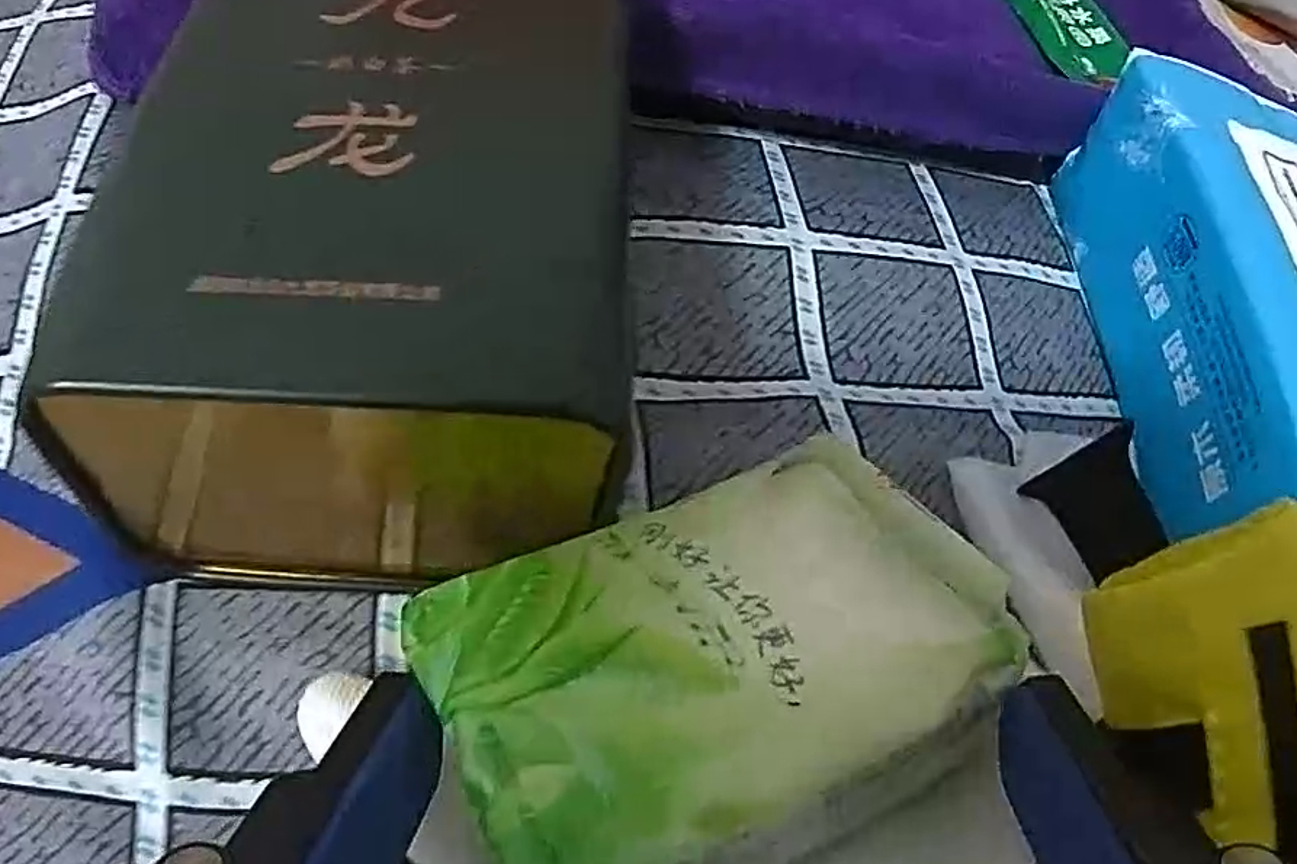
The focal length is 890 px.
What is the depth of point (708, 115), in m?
0.212
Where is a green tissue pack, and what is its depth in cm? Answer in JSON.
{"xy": [674, 700], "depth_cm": 10.4}
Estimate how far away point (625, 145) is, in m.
0.123
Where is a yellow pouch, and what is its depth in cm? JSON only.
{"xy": [1230, 641], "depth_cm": 9.3}
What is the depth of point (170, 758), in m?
0.117
